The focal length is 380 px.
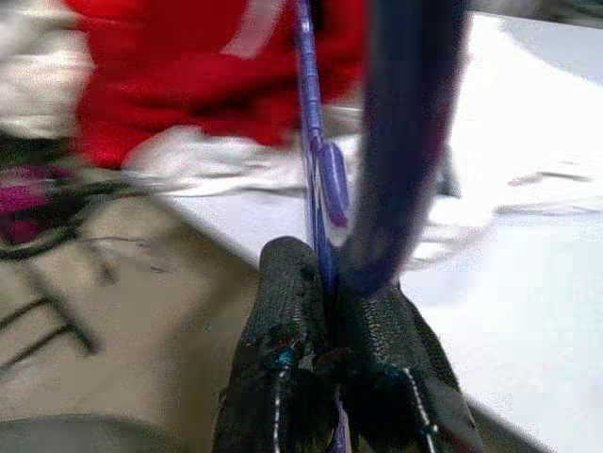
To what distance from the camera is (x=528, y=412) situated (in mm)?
171

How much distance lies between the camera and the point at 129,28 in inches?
11.44

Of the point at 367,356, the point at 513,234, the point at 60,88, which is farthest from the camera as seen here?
the point at 60,88

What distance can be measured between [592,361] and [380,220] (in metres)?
0.20

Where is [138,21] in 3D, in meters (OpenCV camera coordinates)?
(-0.124, -0.152, 0.283)

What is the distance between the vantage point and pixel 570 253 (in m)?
0.24

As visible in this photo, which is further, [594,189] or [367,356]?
[594,189]

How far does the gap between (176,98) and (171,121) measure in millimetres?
22

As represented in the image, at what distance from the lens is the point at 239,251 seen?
9.78 inches

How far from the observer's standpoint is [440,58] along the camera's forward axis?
0.05m

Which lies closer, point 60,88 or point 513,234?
point 513,234

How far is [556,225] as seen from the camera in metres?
0.26

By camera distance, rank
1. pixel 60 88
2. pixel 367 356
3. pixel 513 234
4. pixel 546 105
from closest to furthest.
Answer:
pixel 367 356, pixel 513 234, pixel 546 105, pixel 60 88

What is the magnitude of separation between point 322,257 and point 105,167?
288 mm

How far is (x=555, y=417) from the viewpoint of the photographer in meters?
0.17

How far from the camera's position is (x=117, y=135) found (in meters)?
0.32

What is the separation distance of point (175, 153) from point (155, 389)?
2.615 ft

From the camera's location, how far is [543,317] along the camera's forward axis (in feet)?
0.68

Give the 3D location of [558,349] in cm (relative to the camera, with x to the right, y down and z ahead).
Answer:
(13.2, 6.6, 19.3)

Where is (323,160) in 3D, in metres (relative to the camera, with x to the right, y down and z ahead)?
(0.006, -0.016, 0.100)

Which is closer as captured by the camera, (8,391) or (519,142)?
(519,142)

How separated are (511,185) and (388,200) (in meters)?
0.26

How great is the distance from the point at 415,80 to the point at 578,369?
201mm
